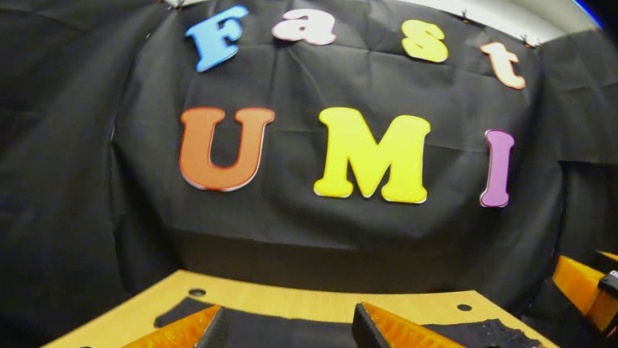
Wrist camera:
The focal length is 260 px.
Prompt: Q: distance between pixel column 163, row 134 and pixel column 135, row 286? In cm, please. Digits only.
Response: 66.4

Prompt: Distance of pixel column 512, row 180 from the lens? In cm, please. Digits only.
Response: 71.3

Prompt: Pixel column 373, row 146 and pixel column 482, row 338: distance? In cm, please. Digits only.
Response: 69.1

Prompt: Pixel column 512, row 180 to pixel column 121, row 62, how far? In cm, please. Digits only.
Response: 154.4

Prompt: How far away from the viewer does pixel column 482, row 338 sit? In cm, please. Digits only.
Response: 39.1

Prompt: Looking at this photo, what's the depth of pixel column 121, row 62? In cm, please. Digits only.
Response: 72.1

